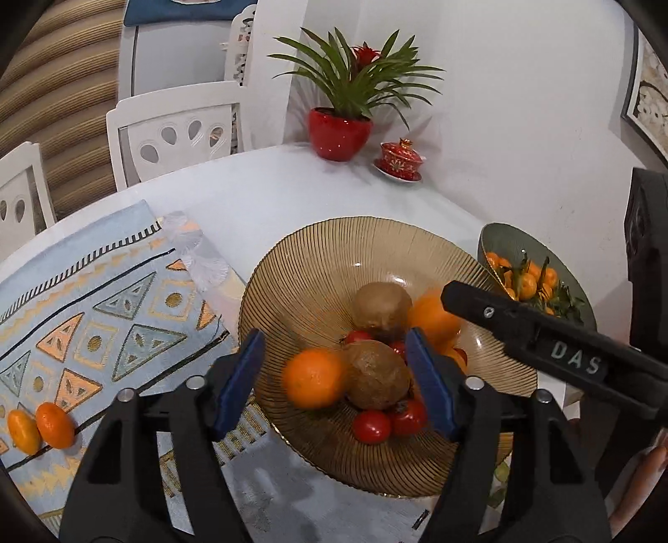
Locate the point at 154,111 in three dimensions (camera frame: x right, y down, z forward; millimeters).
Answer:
(-389, -339, 379)

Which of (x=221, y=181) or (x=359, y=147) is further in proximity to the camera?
(x=359, y=147)

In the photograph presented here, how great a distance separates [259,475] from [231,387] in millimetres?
120

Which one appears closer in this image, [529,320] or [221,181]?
[529,320]

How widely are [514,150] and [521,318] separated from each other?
53.0 cm

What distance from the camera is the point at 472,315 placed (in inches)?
4.52

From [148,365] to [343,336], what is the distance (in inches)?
7.22

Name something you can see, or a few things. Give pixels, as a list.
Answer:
- cloth (105,301)

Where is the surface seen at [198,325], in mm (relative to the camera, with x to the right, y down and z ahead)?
(-121, 52, 206)

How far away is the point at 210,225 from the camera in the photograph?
32.4cm

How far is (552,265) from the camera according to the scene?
1.169 ft

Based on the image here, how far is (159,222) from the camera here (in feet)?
0.97

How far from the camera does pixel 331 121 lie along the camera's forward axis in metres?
0.49

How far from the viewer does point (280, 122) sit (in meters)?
0.58

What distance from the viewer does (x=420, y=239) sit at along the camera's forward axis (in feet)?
0.95

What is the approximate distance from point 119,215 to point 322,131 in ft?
1.44

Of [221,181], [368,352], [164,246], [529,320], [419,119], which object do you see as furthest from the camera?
[419,119]

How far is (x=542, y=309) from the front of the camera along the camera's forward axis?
0.27 meters
